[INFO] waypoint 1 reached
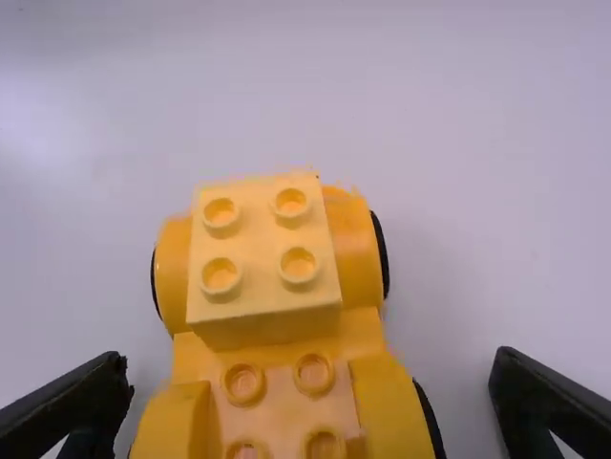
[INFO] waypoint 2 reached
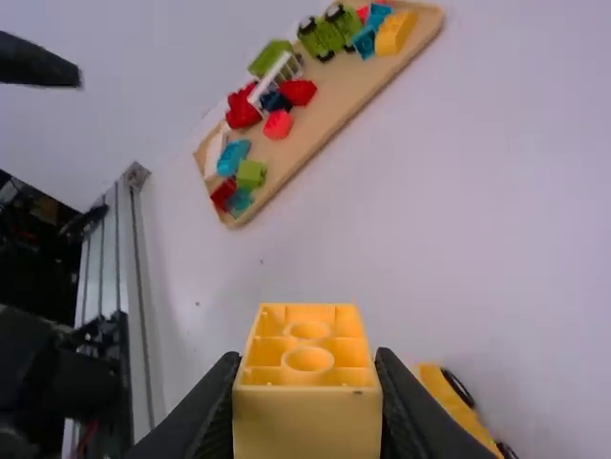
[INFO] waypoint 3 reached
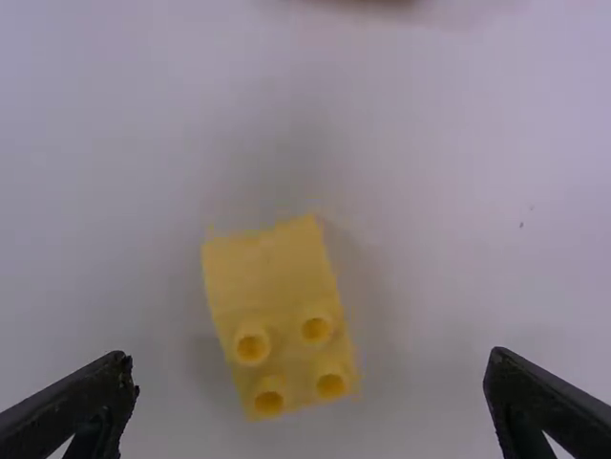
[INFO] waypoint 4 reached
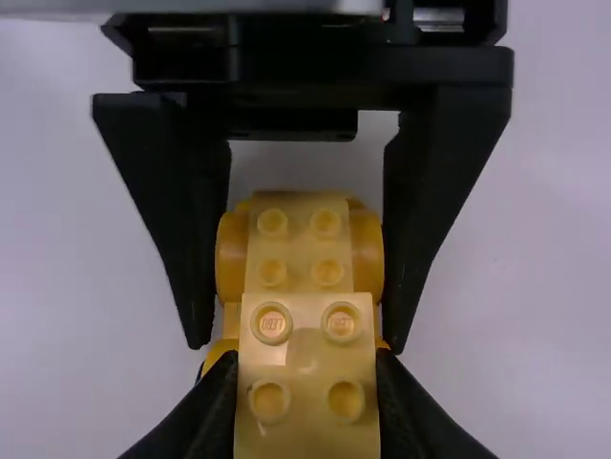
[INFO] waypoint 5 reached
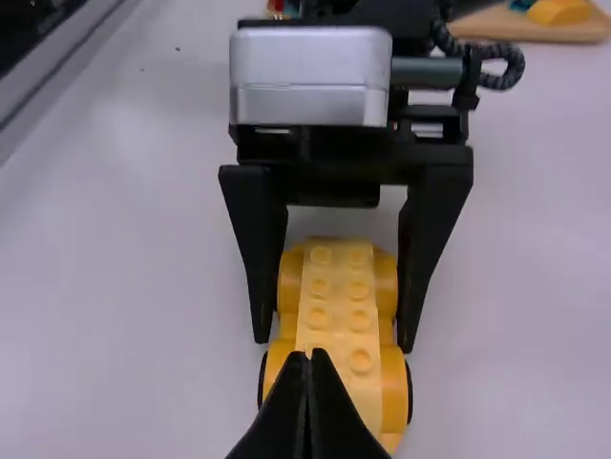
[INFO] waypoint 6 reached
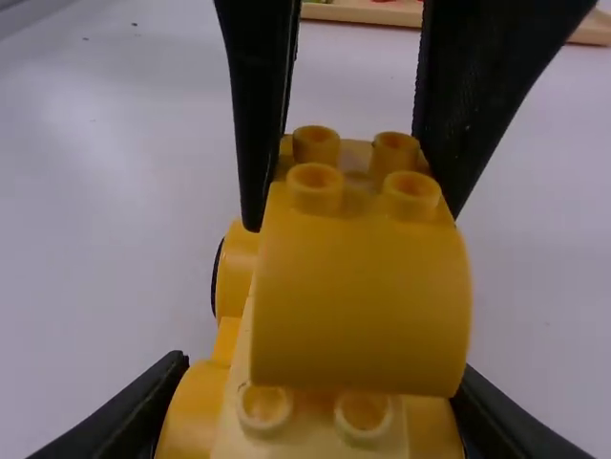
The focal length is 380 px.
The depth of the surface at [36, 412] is 4 inches.
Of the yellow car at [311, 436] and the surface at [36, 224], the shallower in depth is the yellow car at [311, 436].
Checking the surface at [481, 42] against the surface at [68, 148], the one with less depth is the surface at [481, 42].
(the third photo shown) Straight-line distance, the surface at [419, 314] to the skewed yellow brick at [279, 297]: 2 inches.
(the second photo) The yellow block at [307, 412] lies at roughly 3 inches from the camera.
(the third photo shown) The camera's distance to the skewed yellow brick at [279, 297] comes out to 3 inches.
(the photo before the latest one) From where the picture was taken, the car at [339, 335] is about 6 inches away.
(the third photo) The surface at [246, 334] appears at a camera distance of 3 inches.
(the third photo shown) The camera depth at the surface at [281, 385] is 4 inches.
